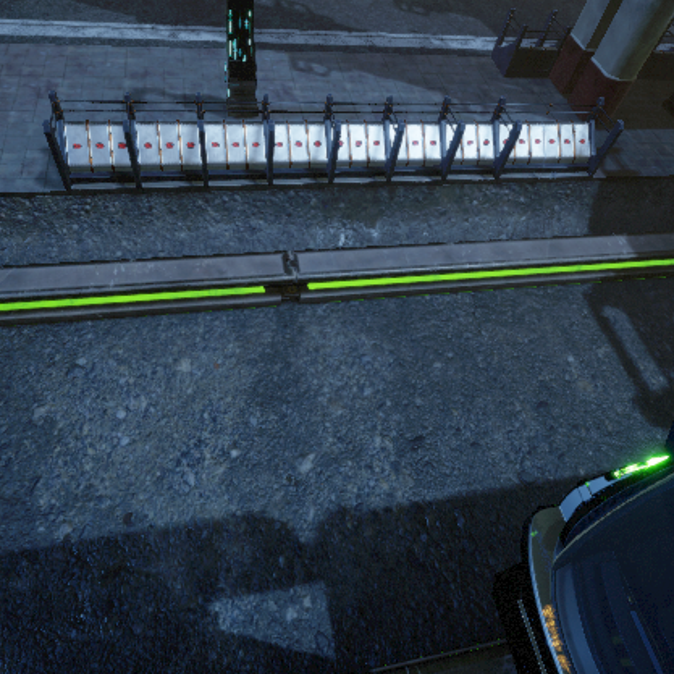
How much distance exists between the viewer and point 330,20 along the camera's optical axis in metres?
14.0

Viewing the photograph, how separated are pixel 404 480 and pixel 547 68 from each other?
11644mm

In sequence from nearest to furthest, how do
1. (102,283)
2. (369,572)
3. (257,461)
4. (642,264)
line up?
1. (369,572)
2. (257,461)
3. (102,283)
4. (642,264)

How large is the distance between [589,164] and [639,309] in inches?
133

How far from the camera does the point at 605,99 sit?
471 inches

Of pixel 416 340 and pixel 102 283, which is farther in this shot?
pixel 416 340

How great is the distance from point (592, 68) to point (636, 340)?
653 centimetres

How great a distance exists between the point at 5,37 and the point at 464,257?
11.4 metres

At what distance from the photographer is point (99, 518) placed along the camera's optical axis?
23.8ft

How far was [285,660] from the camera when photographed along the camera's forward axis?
6.64 metres

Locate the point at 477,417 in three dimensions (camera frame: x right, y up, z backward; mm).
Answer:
(2426, -1383, -8951)

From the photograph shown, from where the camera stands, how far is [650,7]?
1042 cm

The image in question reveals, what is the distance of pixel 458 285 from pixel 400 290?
123cm

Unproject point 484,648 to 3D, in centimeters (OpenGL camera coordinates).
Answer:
(179, -378, -637)

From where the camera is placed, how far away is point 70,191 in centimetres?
919

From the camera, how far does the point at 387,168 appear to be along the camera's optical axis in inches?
406

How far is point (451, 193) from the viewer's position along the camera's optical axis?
1091 cm

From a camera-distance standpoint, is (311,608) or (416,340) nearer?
(311,608)

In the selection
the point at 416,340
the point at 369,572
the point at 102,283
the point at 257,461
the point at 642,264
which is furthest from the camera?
the point at 642,264

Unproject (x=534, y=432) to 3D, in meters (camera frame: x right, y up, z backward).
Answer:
(3.39, -1.63, -8.94)

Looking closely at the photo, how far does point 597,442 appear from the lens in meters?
9.00

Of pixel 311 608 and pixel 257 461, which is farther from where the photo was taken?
pixel 257 461

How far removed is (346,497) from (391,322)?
3467 mm
